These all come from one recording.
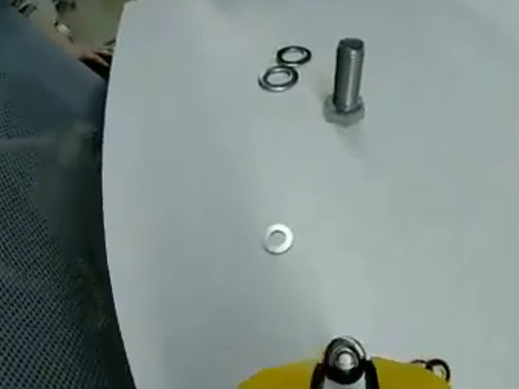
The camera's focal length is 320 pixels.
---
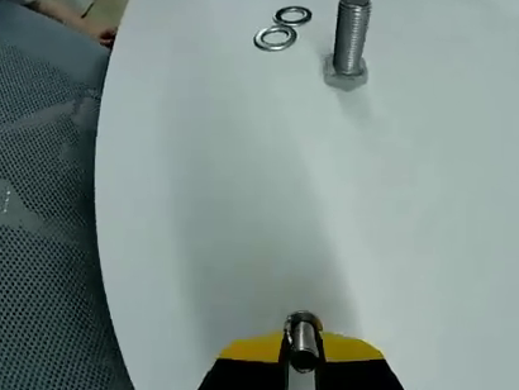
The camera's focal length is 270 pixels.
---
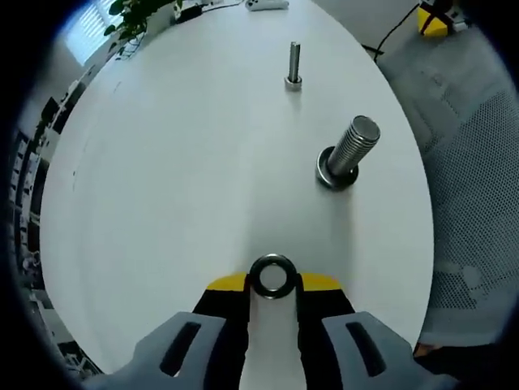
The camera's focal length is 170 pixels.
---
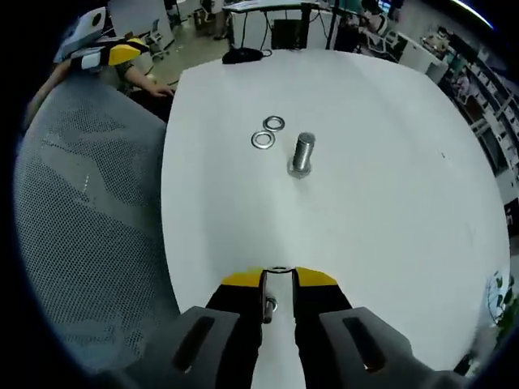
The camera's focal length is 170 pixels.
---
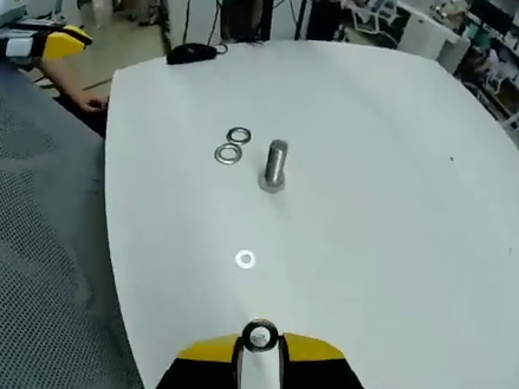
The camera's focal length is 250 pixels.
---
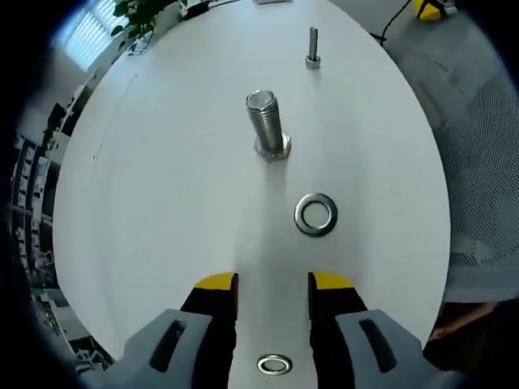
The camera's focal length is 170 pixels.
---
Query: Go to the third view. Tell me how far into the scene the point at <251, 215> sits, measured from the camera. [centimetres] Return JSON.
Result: {"estimate_cm": 14.4}
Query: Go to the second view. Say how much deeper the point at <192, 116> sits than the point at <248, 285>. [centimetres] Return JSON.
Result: {"estimate_cm": 4.8}
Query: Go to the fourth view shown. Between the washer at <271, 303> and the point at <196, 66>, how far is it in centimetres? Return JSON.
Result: {"estimate_cm": 61.2}
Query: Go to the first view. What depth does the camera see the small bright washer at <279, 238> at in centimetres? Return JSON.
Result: {"estimate_cm": 20.6}
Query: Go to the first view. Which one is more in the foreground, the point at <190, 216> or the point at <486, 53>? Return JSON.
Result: {"estimate": "point at <190, 216>"}
